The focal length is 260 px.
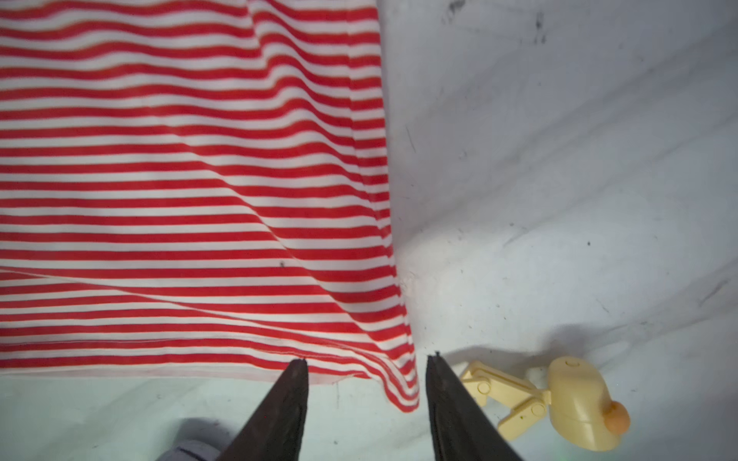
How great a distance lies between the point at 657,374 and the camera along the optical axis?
0.574ft

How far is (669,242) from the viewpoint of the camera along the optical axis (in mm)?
155

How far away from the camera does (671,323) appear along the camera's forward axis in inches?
6.55

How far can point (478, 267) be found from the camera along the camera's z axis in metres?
0.160

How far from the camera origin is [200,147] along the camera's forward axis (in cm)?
13.6

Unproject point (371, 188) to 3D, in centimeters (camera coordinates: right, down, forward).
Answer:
(0.4, -2.0, 14.5)

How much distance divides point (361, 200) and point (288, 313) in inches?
3.19

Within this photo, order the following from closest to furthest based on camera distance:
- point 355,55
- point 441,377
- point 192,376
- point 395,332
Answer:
1. point 441,377
2. point 355,55
3. point 395,332
4. point 192,376

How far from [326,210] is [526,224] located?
0.118m

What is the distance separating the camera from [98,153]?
0.143 meters

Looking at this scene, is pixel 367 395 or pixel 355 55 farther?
pixel 367 395

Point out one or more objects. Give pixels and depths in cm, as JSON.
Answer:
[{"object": "small yellow jointed toy", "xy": [575, 403], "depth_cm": 14.4}]

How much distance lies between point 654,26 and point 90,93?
0.293 m

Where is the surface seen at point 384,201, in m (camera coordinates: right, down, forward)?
(0.012, -0.013, 0.147)

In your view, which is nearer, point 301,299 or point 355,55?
point 355,55

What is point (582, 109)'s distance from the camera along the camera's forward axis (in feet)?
0.458

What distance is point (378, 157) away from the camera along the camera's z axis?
14.2cm

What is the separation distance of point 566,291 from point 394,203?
0.397ft
